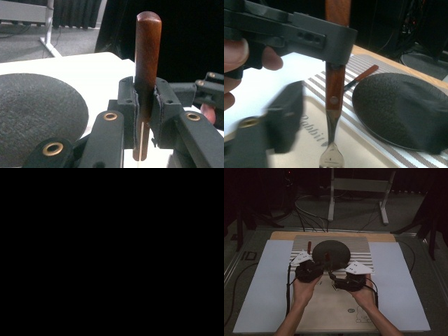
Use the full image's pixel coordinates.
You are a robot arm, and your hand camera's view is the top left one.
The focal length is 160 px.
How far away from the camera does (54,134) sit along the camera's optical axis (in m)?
0.282

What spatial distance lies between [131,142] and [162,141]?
0.050ft

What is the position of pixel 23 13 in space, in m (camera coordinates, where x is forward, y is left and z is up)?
(1.525, 0.781, 0.625)

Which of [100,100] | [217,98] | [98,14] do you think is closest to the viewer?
[217,98]

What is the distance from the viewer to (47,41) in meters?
1.792

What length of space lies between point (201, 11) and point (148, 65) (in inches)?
38.76

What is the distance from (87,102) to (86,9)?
7.666 feet

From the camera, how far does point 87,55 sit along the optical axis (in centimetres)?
61.8

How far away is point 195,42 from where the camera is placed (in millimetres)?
903

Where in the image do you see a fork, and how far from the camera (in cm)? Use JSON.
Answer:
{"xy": [148, 59], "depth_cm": 8.2}

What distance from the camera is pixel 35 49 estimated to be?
171.8cm

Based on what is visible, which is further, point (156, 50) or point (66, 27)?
point (66, 27)

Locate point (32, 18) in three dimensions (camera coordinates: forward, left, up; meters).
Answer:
(1.604, 0.733, 0.611)

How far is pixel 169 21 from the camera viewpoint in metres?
0.992

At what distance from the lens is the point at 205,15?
0.846m

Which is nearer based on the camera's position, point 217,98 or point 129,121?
point 129,121

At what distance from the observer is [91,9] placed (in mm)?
2474

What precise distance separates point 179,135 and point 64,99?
0.306 m
